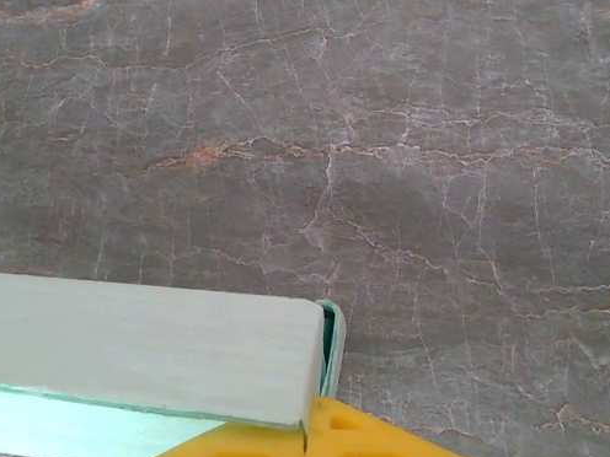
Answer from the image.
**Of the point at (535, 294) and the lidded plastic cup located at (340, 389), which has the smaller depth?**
Not in this picture.

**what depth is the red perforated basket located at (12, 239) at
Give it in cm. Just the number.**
No red perforated basket in view.

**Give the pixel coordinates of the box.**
(107, 344)

